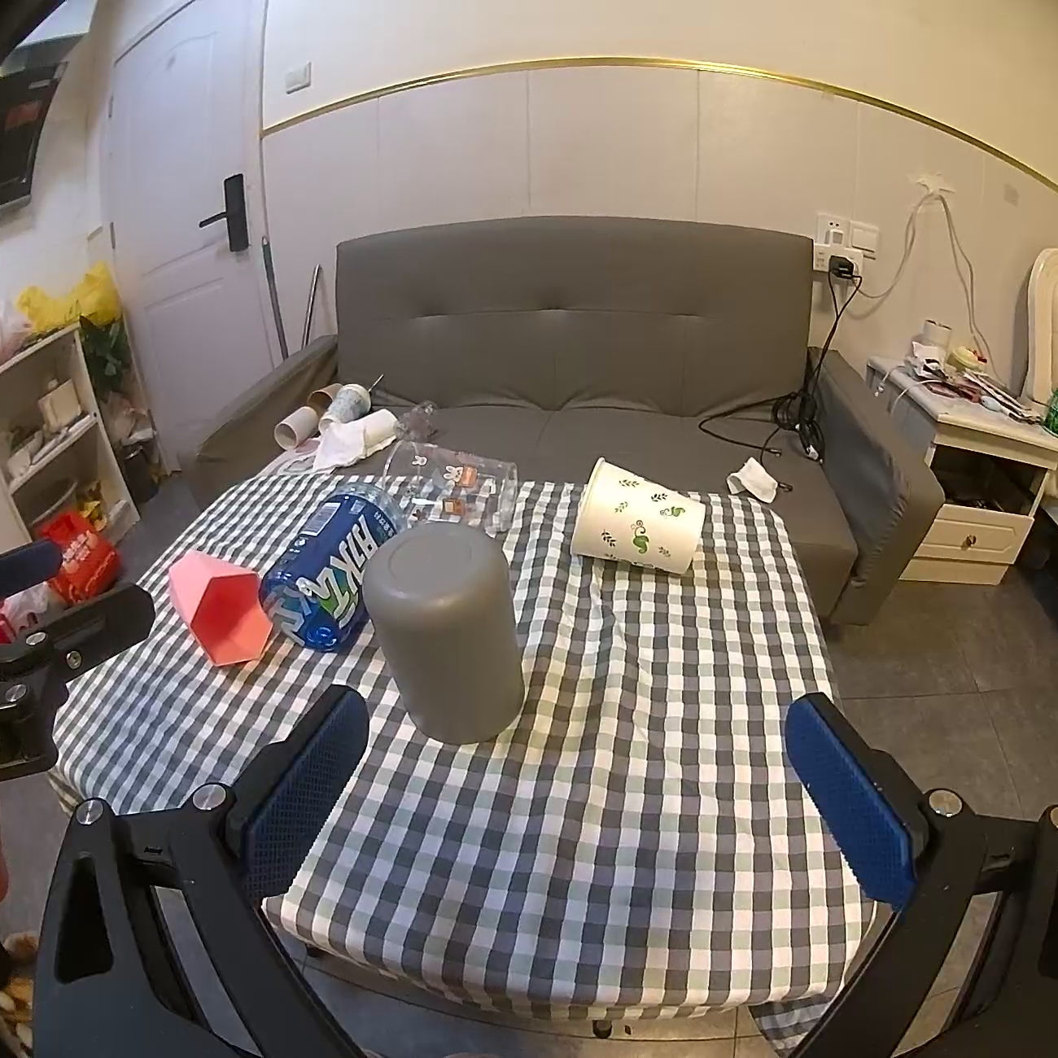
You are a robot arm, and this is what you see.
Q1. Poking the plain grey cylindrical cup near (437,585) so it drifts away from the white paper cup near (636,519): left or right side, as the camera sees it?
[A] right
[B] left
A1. [A]

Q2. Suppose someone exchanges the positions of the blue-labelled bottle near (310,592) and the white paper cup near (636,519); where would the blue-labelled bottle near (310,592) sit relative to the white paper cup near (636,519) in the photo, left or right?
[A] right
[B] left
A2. [A]

